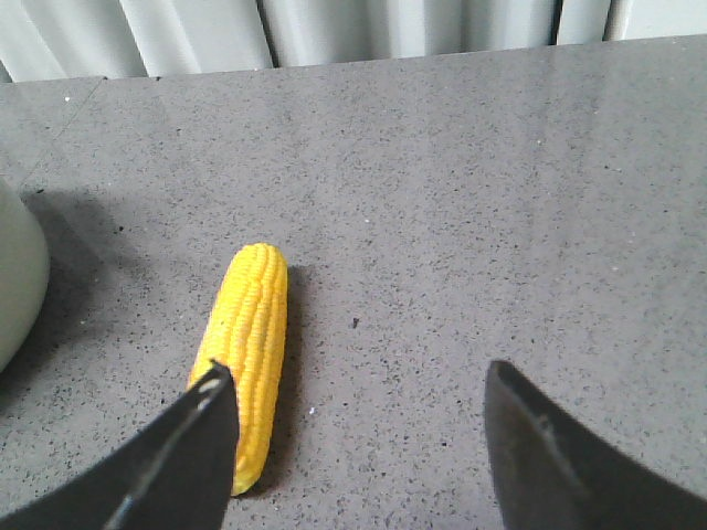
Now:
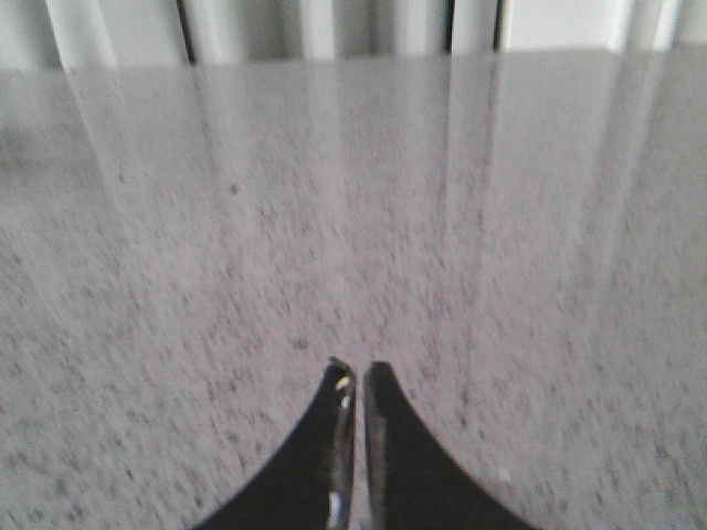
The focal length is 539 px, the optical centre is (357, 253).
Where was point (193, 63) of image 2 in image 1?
[277, 67]
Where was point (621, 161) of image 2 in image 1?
out of view
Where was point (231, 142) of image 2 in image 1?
[338, 234]
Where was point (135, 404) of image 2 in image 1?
out of view
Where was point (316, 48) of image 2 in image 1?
[405, 46]
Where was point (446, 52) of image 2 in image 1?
[550, 46]
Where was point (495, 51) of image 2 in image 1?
[604, 43]
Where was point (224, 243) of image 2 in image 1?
[356, 414]
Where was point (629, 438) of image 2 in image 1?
out of view
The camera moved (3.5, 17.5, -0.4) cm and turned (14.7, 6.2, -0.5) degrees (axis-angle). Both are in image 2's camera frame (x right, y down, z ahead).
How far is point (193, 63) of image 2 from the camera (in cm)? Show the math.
In image 1: (277, 67)
Lens distortion: small
Without the rotation = (277, 67) rotated by (-14.7, -6.2, 0.5) degrees = (223, 209)
Disparity in y = 209 - 63 = 146 px
Pixels from centre = 209 - 253 = -44 px
Depth = (focal length * move down - pixels from centre * move ahead) / disparity = (539 * 17.5 - (-44) * (-0.4)) / 146 = (9432.5 - 17.6) / 146 = 9414.9 / 146 = 64.5 cm
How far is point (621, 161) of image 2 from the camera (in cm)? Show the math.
In image 1: out of view, so can't triangulate
Depth by eye ≈ 34.7 cm
